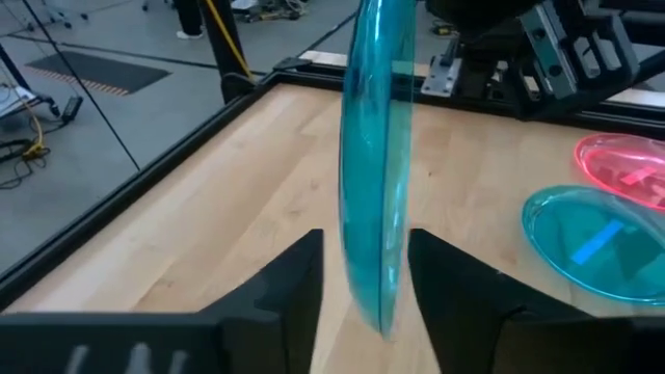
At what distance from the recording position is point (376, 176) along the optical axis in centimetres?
8.5

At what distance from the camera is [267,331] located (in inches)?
1.91

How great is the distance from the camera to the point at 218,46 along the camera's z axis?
4.509 ft

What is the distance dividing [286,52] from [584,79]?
354.5 cm

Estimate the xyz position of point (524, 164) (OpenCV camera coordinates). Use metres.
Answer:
(0.257, -0.036, 0.457)

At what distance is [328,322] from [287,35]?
3988mm

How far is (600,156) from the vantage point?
1.495ft

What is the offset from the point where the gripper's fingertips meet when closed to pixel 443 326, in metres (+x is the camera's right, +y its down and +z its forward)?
(0.016, 0.014, -0.029)

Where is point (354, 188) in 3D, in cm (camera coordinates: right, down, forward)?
(0.5, -0.1, 8.8)

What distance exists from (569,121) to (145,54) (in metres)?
3.93

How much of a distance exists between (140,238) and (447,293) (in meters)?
0.39

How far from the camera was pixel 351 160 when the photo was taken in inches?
3.42

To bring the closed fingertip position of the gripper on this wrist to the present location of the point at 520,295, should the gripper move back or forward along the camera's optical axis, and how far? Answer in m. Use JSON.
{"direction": "back", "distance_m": 0.046}

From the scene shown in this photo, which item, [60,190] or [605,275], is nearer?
[605,275]

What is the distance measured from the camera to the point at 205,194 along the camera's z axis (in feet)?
1.41

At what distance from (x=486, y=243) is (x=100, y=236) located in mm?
430

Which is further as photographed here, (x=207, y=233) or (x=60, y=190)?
(x=60, y=190)

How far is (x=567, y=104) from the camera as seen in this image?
17.5 cm

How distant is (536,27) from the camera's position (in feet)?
0.56

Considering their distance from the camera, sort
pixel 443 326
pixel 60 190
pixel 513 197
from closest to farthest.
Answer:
1. pixel 443 326
2. pixel 513 197
3. pixel 60 190

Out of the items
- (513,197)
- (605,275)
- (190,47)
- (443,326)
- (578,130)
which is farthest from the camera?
(190,47)

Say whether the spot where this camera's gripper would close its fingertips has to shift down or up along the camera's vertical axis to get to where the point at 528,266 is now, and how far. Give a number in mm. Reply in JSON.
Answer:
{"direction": "down", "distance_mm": 56}

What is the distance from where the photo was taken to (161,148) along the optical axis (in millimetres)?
2164

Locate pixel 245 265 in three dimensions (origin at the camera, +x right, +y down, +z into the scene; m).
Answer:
(-0.092, 0.076, 0.345)

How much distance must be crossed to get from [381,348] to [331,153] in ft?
0.94

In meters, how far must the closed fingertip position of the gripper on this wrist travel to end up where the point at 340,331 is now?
0.21
